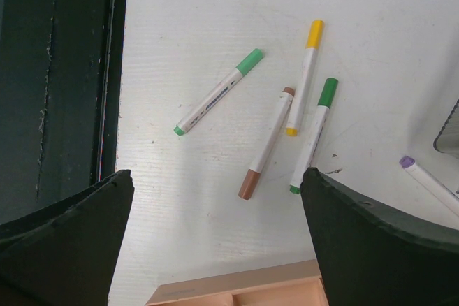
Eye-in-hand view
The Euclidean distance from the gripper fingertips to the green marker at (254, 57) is 20 centimetres.
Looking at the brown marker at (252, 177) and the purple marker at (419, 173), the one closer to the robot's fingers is the brown marker.
